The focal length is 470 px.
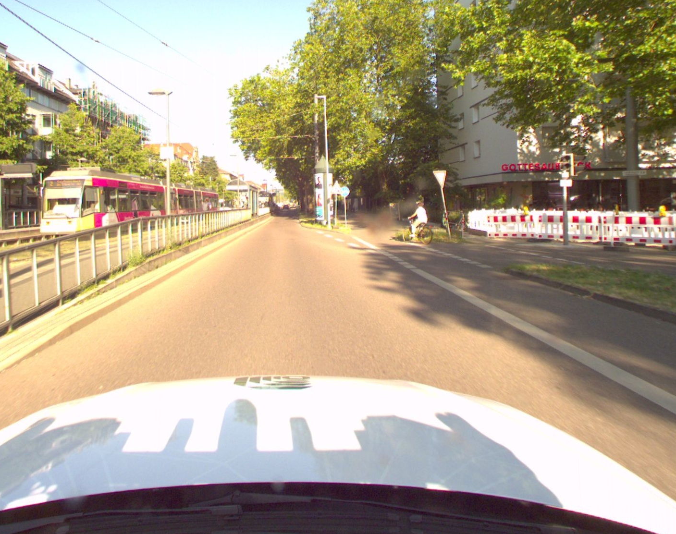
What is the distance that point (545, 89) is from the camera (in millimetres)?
16995

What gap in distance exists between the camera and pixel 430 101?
3856 cm

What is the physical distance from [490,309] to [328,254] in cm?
877

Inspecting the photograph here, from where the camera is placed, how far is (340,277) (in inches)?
424

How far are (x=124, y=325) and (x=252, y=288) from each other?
3.21m

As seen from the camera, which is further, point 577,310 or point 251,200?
point 251,200

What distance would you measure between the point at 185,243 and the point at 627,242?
14.9 meters

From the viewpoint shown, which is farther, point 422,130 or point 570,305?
point 422,130

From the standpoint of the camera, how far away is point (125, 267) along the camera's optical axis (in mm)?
8687

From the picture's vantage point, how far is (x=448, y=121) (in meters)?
37.9

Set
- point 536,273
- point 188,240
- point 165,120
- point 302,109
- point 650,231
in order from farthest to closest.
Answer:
point 302,109
point 650,231
point 188,240
point 165,120
point 536,273

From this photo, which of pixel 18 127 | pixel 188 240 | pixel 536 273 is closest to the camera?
pixel 536 273

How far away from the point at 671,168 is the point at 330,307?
33.5 m

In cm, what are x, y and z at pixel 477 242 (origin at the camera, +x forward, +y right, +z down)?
(2029, 549, -109)

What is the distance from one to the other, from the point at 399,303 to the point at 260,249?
10628 mm

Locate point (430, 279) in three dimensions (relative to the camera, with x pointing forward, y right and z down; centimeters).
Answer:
(1055, 188, 22)

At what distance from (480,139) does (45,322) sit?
36.6m

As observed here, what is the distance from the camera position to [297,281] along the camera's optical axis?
10.0 m

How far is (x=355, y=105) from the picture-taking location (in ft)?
112

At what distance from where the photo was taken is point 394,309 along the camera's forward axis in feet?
24.6

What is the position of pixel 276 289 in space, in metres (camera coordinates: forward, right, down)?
(9.13, -1.26, 0.41)

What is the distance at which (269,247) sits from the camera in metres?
18.5

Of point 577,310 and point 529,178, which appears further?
point 529,178
